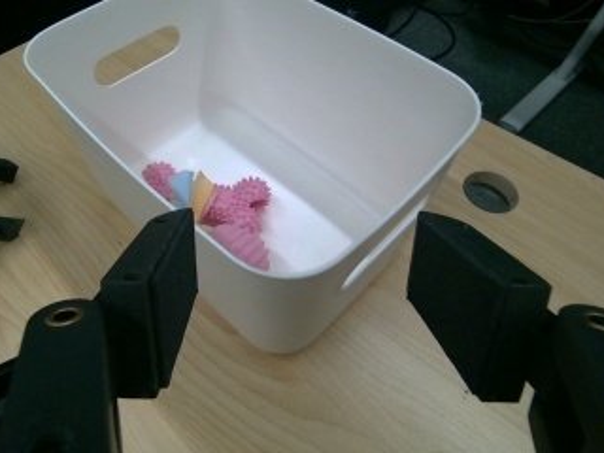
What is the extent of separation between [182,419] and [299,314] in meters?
0.133

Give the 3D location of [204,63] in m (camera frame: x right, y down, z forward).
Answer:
(-0.093, -0.156, 0.384)

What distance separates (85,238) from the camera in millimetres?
347

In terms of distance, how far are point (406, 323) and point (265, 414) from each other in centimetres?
12.5

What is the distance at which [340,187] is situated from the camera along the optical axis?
37.7 cm

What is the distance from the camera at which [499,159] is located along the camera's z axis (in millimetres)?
420

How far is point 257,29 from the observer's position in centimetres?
34.5

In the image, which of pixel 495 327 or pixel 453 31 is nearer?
pixel 495 327

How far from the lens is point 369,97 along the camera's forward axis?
30.7cm

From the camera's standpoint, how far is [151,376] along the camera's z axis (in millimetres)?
72

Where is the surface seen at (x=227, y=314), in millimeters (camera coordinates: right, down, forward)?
(-51, 60, 276)

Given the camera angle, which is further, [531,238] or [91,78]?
[531,238]

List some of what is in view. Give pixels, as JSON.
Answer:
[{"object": "bin", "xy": [299, 274]}]

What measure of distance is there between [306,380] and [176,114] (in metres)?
0.277

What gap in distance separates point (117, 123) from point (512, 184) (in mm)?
370

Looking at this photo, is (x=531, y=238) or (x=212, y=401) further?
(x=531, y=238)

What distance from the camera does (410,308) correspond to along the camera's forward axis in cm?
32.8

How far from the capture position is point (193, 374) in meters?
0.291
